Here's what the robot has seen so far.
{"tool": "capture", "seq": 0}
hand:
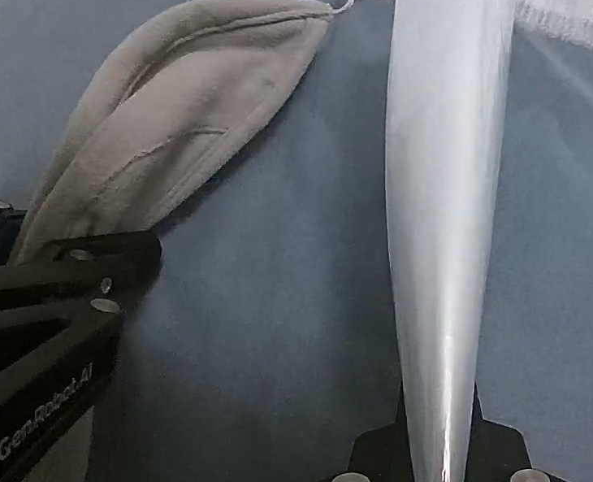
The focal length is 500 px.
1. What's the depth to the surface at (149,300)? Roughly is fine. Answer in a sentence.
The estimated depth of the surface at (149,300) from the camera is 16 centimetres.
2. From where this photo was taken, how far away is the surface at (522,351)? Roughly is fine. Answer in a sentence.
Judging by eye, the surface at (522,351) is 13 centimetres from the camera.
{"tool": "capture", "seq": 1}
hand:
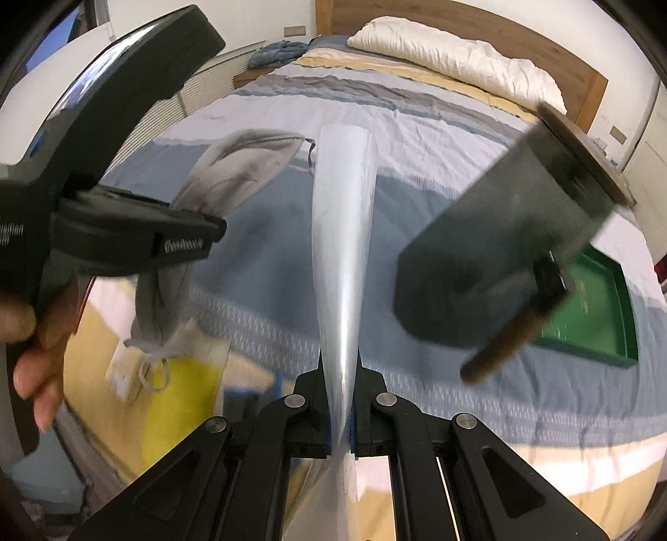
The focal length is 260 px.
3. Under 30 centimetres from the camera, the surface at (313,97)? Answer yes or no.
No
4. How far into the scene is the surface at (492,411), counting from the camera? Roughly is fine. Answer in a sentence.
The z-distance from the camera to the surface at (492,411) is 24 centimetres.
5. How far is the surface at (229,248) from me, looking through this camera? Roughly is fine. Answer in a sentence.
From the viewpoint of this photo, the surface at (229,248) is 35 centimetres away.
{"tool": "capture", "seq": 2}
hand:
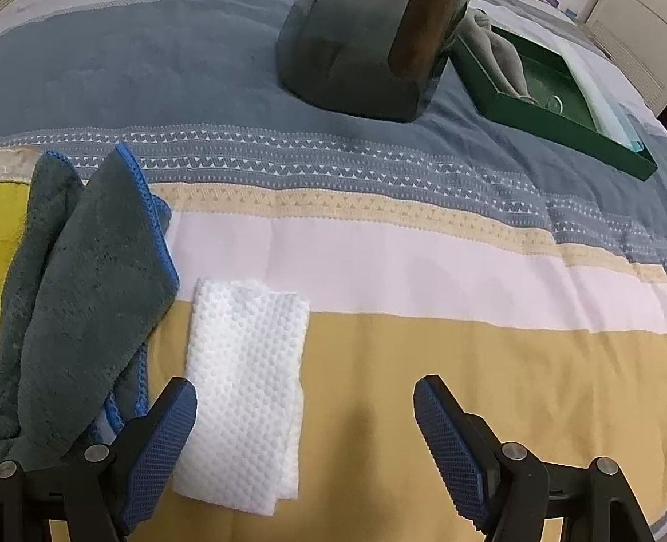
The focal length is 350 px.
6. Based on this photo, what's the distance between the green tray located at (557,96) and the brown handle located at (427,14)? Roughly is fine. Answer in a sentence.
Measured point to point, the green tray located at (557,96) and the brown handle located at (427,14) are 36 centimetres apart.
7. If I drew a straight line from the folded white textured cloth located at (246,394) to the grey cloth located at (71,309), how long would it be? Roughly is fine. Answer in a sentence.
Between the folded white textured cloth located at (246,394) and the grey cloth located at (71,309), the distance is 9 centimetres.
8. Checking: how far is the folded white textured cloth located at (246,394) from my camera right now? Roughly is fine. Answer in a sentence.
From the viewpoint of this photo, the folded white textured cloth located at (246,394) is 15 centimetres away.
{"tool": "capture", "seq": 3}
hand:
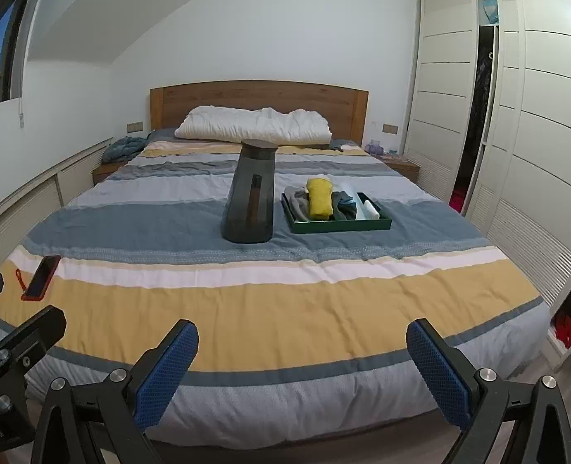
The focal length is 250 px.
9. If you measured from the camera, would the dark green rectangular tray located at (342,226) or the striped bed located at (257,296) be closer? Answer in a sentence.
In the depth comparison of the dark green rectangular tray located at (342,226) and the striped bed located at (257,296), the closer one is the striped bed.
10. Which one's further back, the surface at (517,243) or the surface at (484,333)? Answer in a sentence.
For the surface at (517,243) versus the surface at (484,333), the deeper object is the surface at (517,243).
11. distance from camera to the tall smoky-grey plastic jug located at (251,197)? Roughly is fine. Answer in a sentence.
The z-distance from the camera to the tall smoky-grey plastic jug located at (251,197) is 57 centimetres.
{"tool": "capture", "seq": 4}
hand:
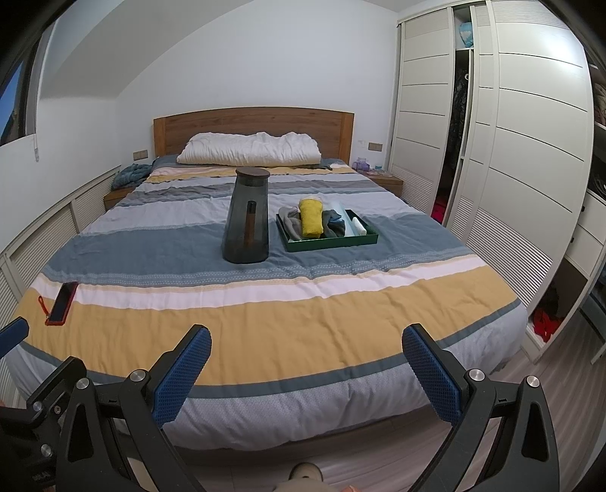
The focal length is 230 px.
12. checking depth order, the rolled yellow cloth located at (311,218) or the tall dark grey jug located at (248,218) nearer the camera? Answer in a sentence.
Looking at the rolled yellow cloth located at (311,218) and the tall dark grey jug located at (248,218), what sits nearer the lens is the tall dark grey jug.
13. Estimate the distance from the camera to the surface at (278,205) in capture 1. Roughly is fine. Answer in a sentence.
Along the camera's viewing axis, the surface at (278,205) in capture 1 is 40 centimetres out.
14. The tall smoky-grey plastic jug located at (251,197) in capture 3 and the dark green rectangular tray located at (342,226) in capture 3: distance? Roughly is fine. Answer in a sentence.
From the tall smoky-grey plastic jug located at (251,197) in capture 3 to the dark green rectangular tray located at (342,226) in capture 3 it is 28 centimetres.
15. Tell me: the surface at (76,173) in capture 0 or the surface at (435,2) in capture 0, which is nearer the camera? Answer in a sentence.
For the surface at (76,173) in capture 0 versus the surface at (435,2) in capture 0, closer to the camera is the surface at (435,2) in capture 0.
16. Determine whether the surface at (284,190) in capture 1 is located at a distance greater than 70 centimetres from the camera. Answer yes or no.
No
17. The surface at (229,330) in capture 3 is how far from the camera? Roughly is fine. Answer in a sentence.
The image puts the surface at (229,330) in capture 3 at a depth of 40 centimetres.
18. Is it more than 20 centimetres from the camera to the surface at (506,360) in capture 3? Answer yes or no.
Yes
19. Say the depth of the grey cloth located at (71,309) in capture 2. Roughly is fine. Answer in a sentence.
The camera depth at the grey cloth located at (71,309) in capture 2 is 12 centimetres.
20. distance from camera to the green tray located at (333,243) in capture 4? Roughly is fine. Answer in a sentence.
Seen from the camera, the green tray located at (333,243) in capture 4 lies at a depth of 71 centimetres.
